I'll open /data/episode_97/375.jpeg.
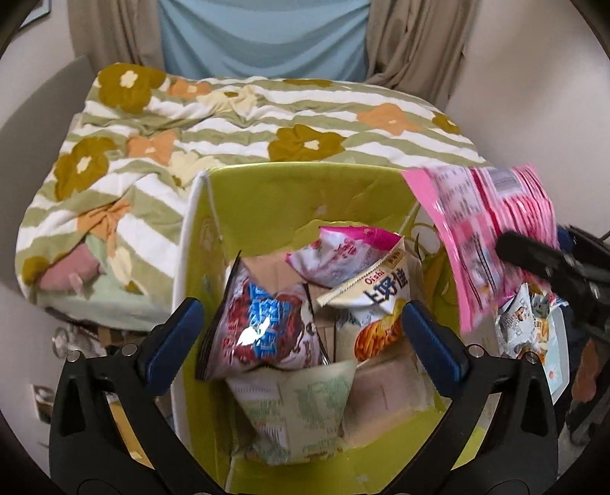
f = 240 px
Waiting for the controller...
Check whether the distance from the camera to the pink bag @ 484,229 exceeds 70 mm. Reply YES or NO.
YES.
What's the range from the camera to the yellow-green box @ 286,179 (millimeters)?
222 mm.
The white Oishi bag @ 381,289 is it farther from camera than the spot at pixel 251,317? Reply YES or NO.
YES.
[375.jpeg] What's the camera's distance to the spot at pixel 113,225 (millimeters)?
449 mm.
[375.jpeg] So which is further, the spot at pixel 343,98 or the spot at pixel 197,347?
The spot at pixel 343,98.
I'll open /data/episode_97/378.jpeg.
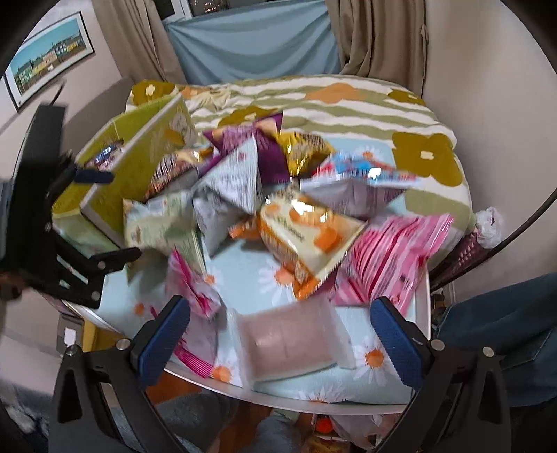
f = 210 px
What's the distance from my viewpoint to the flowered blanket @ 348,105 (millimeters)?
733 mm.
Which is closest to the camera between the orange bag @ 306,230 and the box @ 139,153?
The orange bag.
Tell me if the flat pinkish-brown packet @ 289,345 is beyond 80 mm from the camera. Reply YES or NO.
YES.
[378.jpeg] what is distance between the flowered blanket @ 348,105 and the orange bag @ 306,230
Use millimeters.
809 mm.
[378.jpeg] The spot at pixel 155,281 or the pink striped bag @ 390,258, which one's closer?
The pink striped bag @ 390,258.
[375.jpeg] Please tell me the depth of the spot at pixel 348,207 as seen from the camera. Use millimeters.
266 mm.
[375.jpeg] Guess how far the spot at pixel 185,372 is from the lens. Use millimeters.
117 mm.
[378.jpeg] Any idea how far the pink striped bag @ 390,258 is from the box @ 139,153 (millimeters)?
347 mm.
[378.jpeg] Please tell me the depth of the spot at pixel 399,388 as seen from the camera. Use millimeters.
136 mm.
